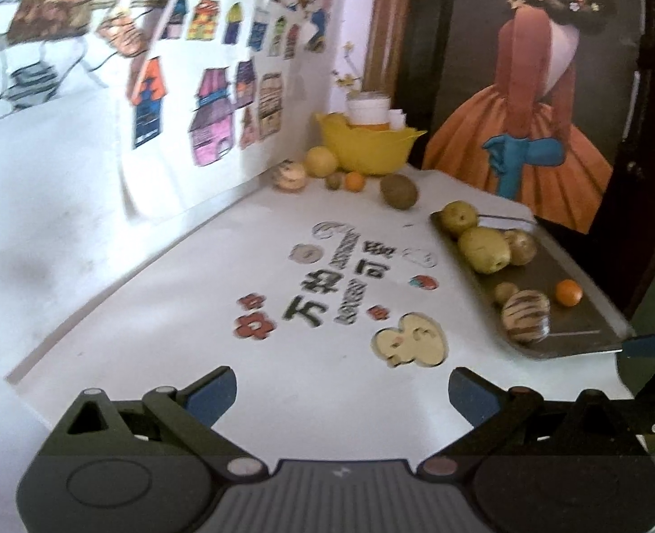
Please report the distance between the lens and the spot at <60, 216>. In inches, please. Roughly is fine. Use a full sentence. The image puts the spot at <60, 216> at a depth of 7in.
how far between the spot at <417, 345> and the spot at <285, 8>
In inches, please. Roughly is fine. Use a full sentence. As the crow flies, the spot at <417, 345> to the spot at <285, 8> is 19in.
Tell me the distance between the camera and the spot at <459, 354>. In inches, please. Roughly is fine. Use a full sentence. The distance between the lens and the spot at <459, 354> is 10in.
Distance of the spot at <459, 354> relative to the spot at <504, 501>? In inches, please. Roughly is fine. Use a full sentence. The actual distance between the spot at <504, 501> and the spot at <459, 354> is close to 9in.
For the spot at <285, 8> and the spot at <417, 345>, whose distance to the camera is larger? Use a full sentence. Comparing the spot at <417, 345> and the spot at <285, 8>, the more distant object is the spot at <285, 8>.
Quick check: how far is the spot at <93, 337> from the spot at <324, 327>? In inches, please. Roughly is fine. Use a full sentence. In the real scene, the spot at <93, 337> and the spot at <324, 327> are separated by 7in, point to point.
Tell me the distance between the camera and the spot at <93, 337>. In inches, please. Roughly is fine. Tell me briefly. The camera is separated from the spot at <93, 337> by 8in.
